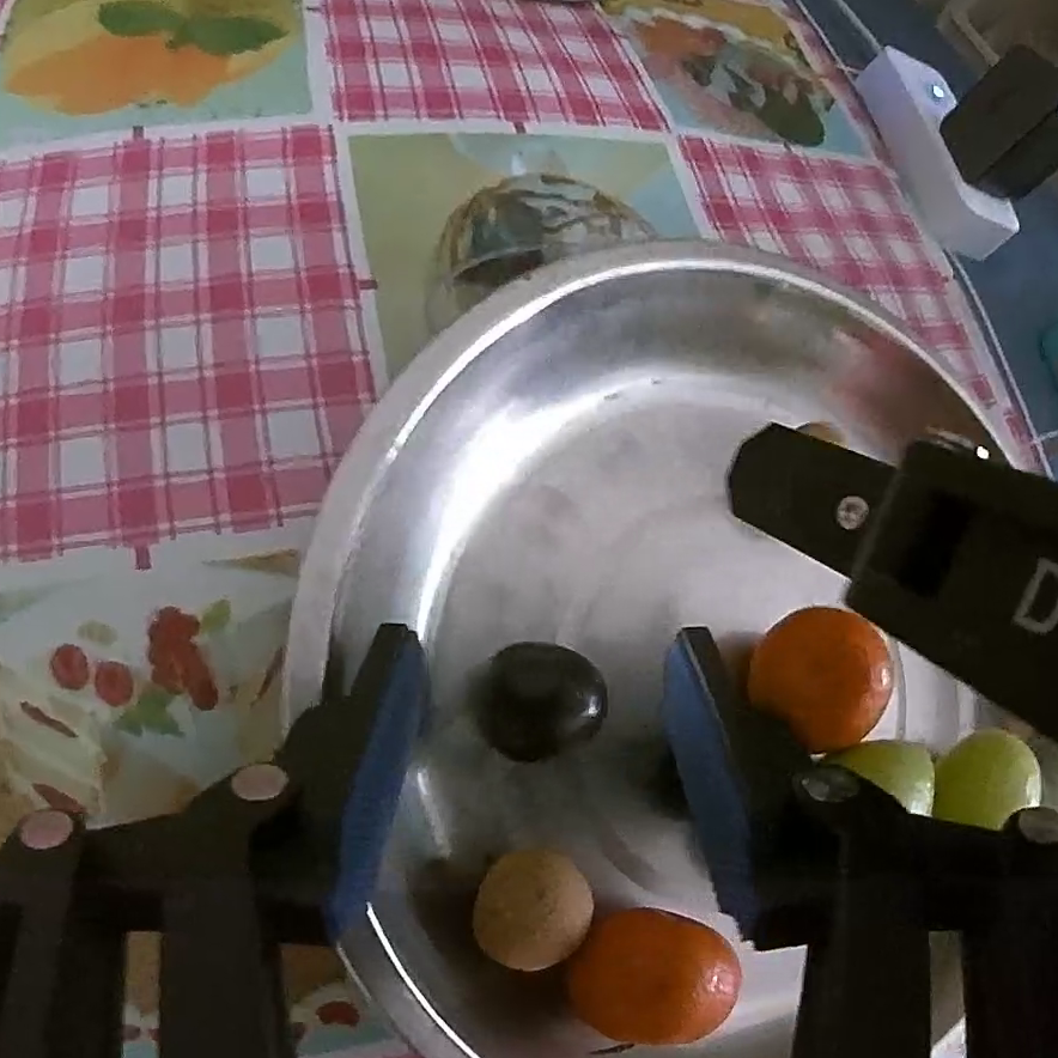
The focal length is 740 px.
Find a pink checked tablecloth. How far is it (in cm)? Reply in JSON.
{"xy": [127, 302], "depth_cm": 16.5}
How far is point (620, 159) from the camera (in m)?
0.24
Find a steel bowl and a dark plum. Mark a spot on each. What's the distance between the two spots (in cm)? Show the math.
Steel bowl: pixel (403, 447), depth ≈ 14.2 cm
Dark plum: pixel (542, 698), depth ≈ 14.7 cm
Offset in the image plane ≈ 5.9 cm
Depth offset = 14.7 - 14.2 = 0.5 cm
Distance = √(offset in the image plane² + depth offset²) = √(5.9² + 0.5²) = 5.9 cm
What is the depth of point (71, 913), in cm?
5.3
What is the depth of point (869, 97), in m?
0.33
